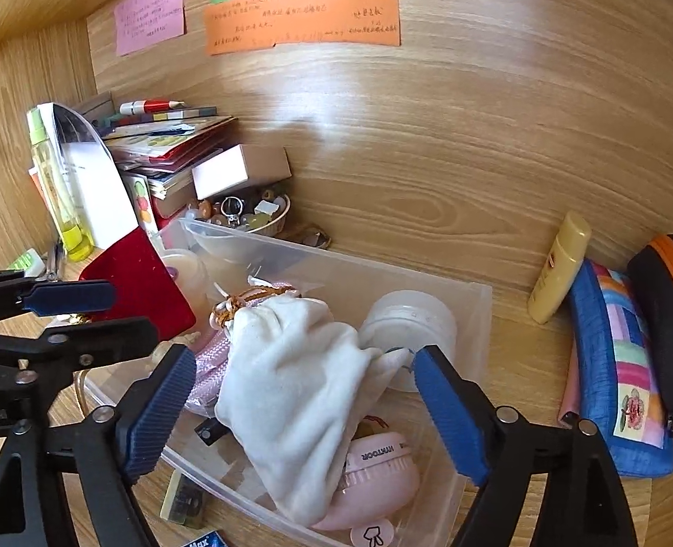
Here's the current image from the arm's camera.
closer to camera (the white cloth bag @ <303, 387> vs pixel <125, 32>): the white cloth bag @ <303, 387>
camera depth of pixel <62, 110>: 6.5 inches
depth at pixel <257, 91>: 11.0 inches
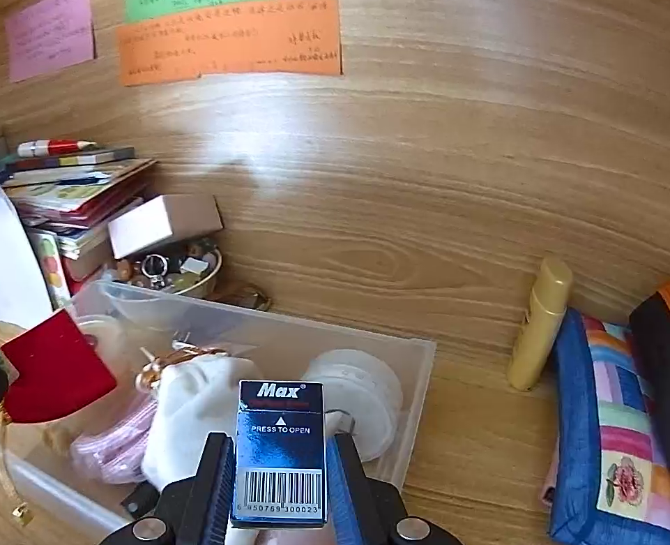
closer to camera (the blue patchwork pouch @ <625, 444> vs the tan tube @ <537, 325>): the blue patchwork pouch
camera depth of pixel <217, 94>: 13.0 inches
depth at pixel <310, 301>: 15.5 inches
